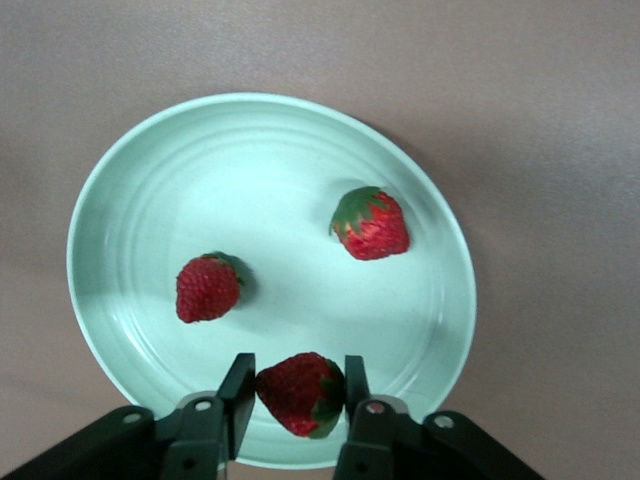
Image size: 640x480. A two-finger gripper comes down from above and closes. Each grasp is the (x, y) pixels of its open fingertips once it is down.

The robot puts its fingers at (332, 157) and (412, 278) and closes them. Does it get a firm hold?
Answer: Yes

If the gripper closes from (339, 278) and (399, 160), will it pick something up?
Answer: No

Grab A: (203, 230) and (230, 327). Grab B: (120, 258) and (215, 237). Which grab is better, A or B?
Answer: A

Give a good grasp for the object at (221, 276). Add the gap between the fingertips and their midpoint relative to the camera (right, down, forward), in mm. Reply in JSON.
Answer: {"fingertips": [[174, 244], [252, 315]], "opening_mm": 53, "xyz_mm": [-56, 19, 199]}

